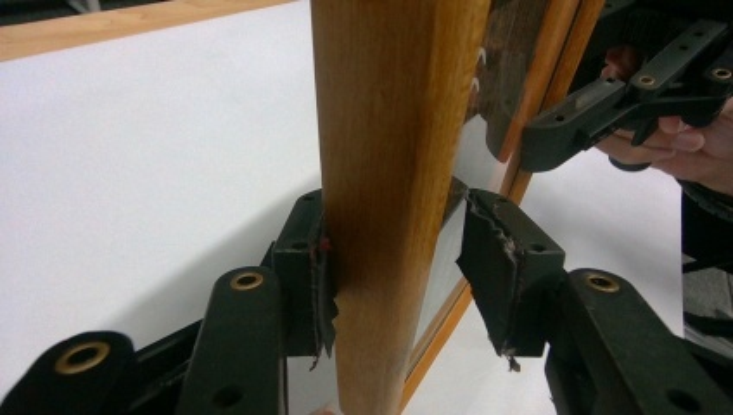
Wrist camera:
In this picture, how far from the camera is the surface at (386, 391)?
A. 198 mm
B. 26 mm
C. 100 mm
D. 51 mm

C

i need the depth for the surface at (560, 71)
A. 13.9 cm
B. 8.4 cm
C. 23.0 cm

A

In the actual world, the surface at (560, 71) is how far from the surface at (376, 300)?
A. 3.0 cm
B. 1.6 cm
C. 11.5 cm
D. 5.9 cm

C

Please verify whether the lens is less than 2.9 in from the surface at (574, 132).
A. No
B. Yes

A

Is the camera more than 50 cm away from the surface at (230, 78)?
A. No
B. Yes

A

